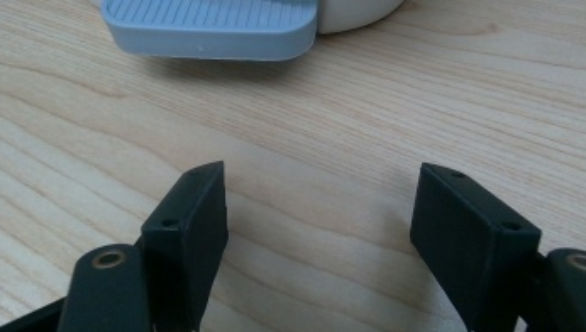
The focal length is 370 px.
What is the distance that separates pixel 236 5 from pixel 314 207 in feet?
0.216

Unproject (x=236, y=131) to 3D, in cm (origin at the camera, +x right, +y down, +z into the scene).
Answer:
(-2.0, -1.2, 12.9)

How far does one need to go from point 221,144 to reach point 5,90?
0.290 feet

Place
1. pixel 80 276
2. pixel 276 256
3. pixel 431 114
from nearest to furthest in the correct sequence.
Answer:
pixel 80 276, pixel 276 256, pixel 431 114

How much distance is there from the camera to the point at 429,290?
0.102 metres

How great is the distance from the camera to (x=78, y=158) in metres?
0.122

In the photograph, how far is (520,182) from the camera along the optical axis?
121 mm

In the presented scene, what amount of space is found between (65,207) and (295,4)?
0.314 ft

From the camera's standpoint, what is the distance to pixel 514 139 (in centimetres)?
13.0

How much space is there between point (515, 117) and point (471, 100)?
0.053 ft

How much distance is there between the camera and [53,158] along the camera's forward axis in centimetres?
12.2

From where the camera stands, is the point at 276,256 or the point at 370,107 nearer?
the point at 276,256

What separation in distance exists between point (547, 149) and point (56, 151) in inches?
6.63

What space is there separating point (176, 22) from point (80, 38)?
0.072 m

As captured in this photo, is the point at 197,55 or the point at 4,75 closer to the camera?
the point at 197,55

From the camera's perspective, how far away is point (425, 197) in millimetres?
87

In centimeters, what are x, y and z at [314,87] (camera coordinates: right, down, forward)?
(0.8, -3.0, 14.0)

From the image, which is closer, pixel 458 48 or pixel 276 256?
pixel 276 256

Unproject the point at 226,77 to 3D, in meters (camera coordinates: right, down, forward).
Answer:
(-0.026, -0.034, 0.142)

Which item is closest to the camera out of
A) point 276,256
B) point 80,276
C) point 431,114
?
point 80,276

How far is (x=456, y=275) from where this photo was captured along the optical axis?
75mm

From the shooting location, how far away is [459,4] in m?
0.166

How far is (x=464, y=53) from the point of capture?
0.495 feet
